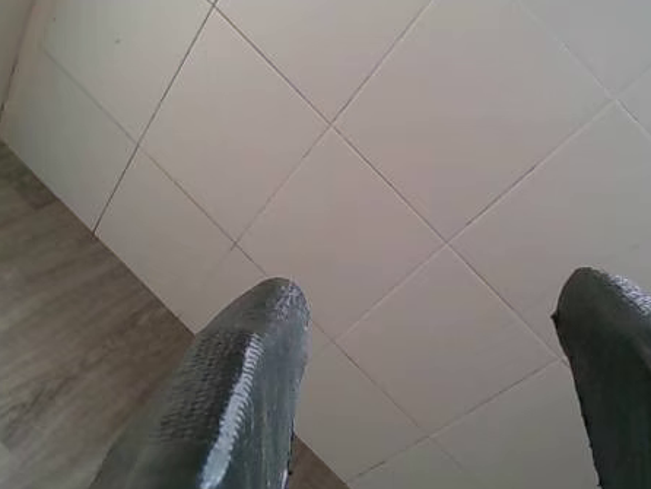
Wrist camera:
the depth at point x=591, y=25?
20.6 inches
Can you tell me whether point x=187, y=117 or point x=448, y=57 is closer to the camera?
Point x=448, y=57
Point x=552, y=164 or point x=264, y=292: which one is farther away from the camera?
Point x=552, y=164
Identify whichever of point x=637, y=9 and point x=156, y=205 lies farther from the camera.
Point x=156, y=205
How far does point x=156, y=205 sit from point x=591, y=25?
24.6 inches
